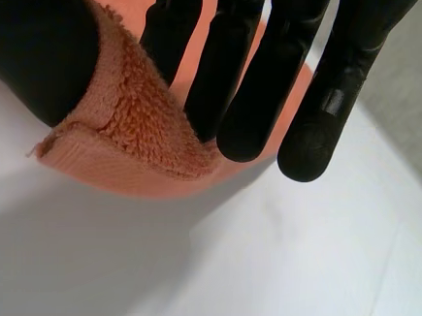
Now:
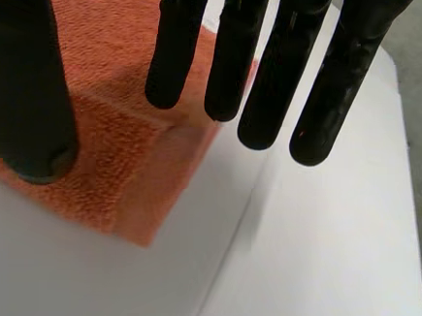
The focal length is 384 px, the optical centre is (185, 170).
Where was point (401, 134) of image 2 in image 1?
out of view
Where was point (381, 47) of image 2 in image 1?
out of view
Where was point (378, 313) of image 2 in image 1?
out of view
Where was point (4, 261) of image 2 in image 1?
out of view
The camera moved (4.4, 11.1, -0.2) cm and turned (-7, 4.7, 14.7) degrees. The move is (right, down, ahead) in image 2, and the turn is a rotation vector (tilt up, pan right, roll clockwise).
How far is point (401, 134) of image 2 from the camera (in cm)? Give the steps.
Match in image 1: out of view, so can't triangulate
Depth ≈ 36.8 cm
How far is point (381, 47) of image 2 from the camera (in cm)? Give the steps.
Match in image 1: out of view, so can't triangulate
Depth ≈ 59.7 cm
